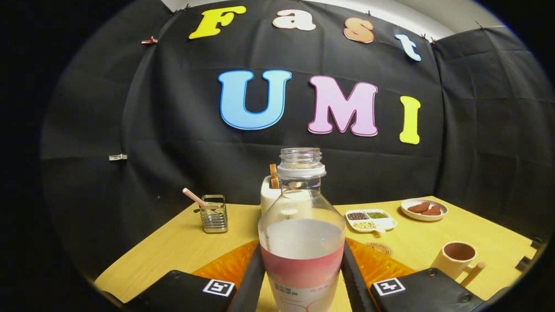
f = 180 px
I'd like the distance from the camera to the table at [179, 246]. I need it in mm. 360 mm
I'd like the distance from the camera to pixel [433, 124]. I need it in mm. 823 mm
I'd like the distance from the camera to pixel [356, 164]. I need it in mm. 768 mm
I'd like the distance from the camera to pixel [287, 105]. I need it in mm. 728 mm
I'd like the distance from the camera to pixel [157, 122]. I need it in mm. 674 mm
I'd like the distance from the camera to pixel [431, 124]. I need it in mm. 820 mm
